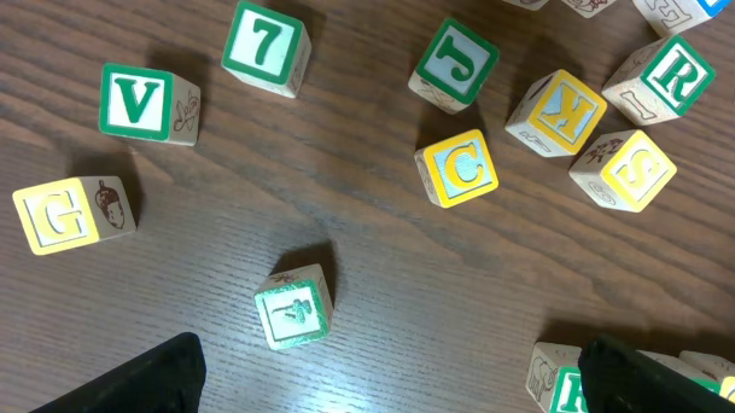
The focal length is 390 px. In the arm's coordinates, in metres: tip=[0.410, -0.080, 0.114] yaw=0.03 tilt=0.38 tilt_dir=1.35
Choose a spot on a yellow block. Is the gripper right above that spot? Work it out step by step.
Yellow block: at (52, 204)
Going straight down, the gripper lands at: (364, 259)
Offset right in the image ≈ -0.140 m
Offset up in the image ≈ 0.032 m
Image right, in the arm's axes = (cos(yaw), sin(yaw)) = (cos(0.03), sin(0.03)) = (1.000, 0.030)
Image up, in the arm's axes = (-sin(yaw), cos(yaw)) = (-0.030, 1.000)
Move = offset right * image right + offset up * image up = -0.140 * (1.000, 0.030) + 0.032 * (-0.030, 1.000) = (-0.141, 0.028) m
Target = tip + move = (0.410, -0.080) + (-0.141, 0.028) = (0.269, -0.052) m
Distance to move = sqrt((-0.141)^2 + 0.028^2) = 0.144 m
Lined up (within 0.02 m)? 0.144 >= 0.02, so no
